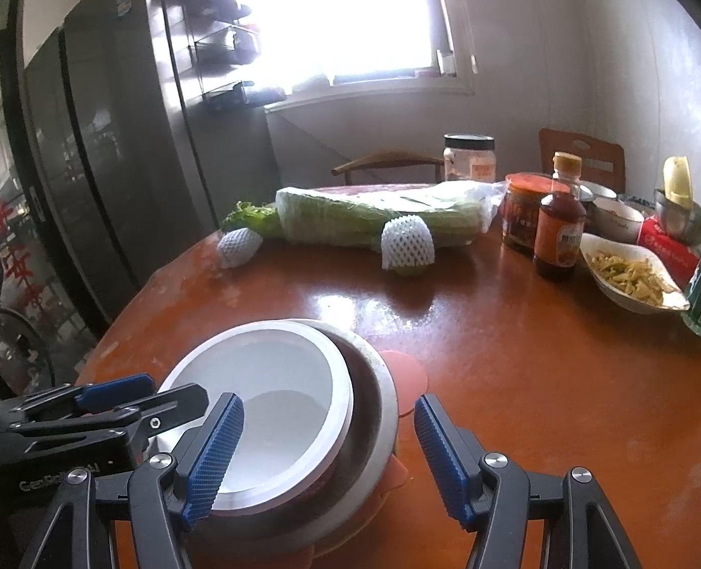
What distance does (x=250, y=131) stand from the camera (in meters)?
1.117

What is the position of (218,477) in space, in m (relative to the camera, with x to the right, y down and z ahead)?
(-0.042, 0.062, 0.080)

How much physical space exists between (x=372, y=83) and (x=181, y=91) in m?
0.782

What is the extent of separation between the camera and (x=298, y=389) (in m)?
0.175

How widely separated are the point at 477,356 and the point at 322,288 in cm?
19.4

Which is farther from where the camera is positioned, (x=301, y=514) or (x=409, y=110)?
(x=409, y=110)

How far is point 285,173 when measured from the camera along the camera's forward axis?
139.3 cm

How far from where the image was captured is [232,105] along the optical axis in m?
0.841

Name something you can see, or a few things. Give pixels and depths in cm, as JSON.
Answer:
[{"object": "dark fridge", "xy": [100, 147], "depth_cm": 75.1}, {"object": "orange plate", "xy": [406, 375], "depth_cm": 17.7}, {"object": "sauce bottle", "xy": [560, 223], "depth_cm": 29.5}, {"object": "white bowl", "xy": [277, 390], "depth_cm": 17.8}, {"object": "metal bowl", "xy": [373, 410], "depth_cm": 13.6}]

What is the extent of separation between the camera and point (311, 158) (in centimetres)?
134.6

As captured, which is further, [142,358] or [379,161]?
[379,161]

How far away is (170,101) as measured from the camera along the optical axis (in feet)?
2.221

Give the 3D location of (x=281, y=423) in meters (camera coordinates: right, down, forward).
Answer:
(-0.039, 0.079, 0.161)

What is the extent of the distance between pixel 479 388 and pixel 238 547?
203mm

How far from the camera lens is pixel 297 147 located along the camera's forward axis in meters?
1.323

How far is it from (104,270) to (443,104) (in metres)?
1.648

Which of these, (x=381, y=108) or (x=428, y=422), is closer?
(x=428, y=422)

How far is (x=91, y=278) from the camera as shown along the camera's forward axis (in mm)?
1146
